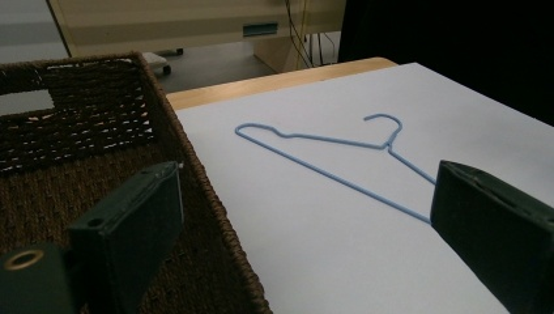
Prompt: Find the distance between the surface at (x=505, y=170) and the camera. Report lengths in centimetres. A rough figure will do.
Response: The camera is 39 centimetres from the surface at (x=505, y=170).

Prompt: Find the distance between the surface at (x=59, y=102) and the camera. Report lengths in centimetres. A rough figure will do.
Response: The camera is 30 centimetres from the surface at (x=59, y=102).

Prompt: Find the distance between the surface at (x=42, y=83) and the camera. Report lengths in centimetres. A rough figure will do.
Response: The camera is 28 centimetres from the surface at (x=42, y=83).

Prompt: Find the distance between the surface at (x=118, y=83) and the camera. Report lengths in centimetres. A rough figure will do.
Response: The camera is 31 centimetres from the surface at (x=118, y=83).

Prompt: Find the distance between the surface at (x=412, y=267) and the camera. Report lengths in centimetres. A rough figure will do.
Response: The camera is 27 centimetres from the surface at (x=412, y=267).

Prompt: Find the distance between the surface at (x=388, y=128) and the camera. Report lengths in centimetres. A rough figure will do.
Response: The camera is 45 centimetres from the surface at (x=388, y=128).

